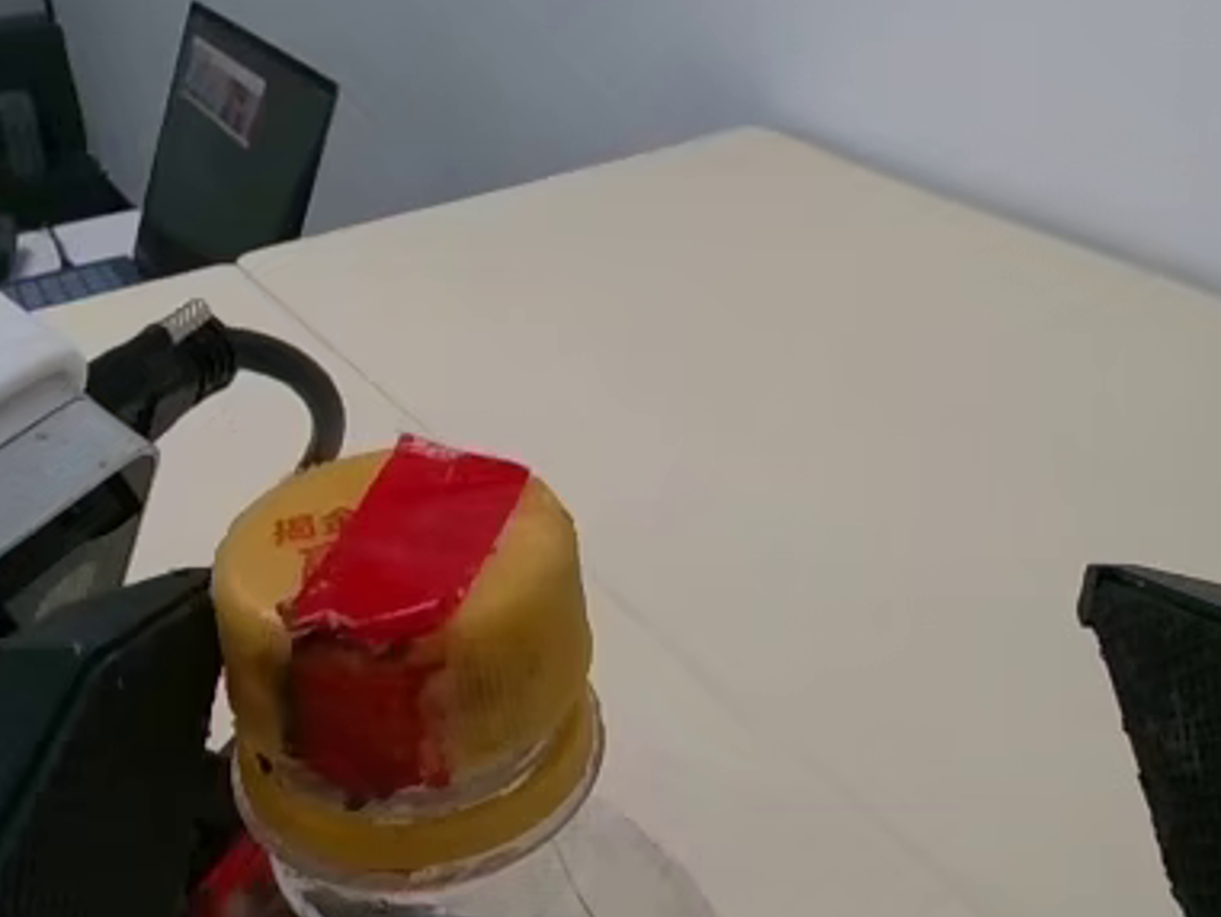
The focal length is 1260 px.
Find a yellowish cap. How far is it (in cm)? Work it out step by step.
Position in the image: (479, 694)
Opposite edges: (229, 684), (588, 638)
Apparent span = sqrt((588 - 229)**2 + (684 - 638)**2) = 362 px
True span ~ 2.6 cm
Depth = focal length * true span / apparent span = 1260 * 2.6 / 362 = 9.0 cm
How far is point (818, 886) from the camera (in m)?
0.331
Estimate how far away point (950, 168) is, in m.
0.754
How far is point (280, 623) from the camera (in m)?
0.086
